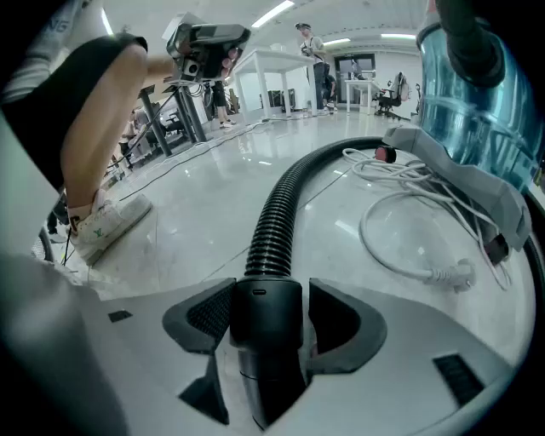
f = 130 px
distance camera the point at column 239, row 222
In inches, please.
About 7.6 inches.
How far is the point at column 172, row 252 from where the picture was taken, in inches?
6.6 inches, roughly.
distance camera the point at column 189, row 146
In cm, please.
Maybe 118.8 centimetres.
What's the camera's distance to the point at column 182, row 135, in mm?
It's about 2474 millimetres away.
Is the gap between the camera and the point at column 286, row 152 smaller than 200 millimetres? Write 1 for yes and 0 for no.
0
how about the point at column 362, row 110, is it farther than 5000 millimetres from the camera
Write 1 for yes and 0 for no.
0
